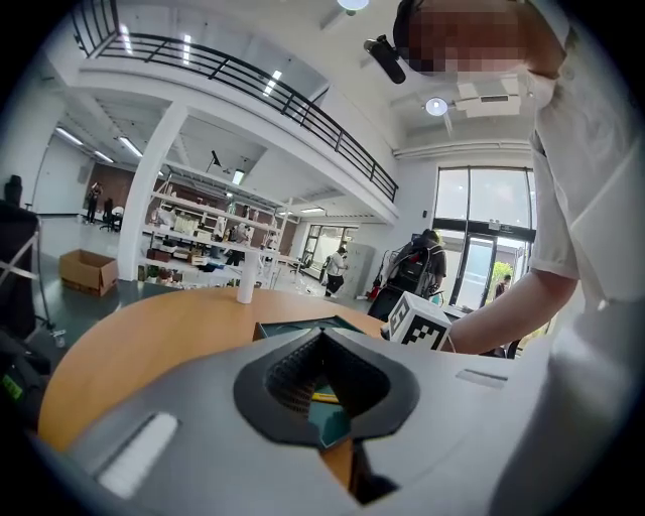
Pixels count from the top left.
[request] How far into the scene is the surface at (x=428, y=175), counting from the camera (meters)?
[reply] About 3.641 m.
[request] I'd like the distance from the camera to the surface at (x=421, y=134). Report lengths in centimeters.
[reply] About 354.3 cm.
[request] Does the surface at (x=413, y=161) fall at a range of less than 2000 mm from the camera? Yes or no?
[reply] No.
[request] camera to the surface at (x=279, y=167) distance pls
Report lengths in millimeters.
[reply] About 3018 mm.
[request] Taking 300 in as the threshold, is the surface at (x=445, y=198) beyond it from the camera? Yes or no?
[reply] No.
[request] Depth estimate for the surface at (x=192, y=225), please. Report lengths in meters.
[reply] About 1.658 m.
